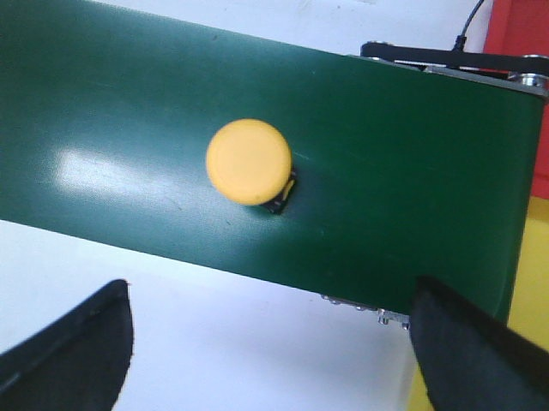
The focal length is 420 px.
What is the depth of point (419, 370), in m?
0.308
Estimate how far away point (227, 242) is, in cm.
25.8
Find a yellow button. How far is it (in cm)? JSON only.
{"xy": [249, 156], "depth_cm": 18.0}
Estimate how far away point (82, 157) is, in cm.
26.3
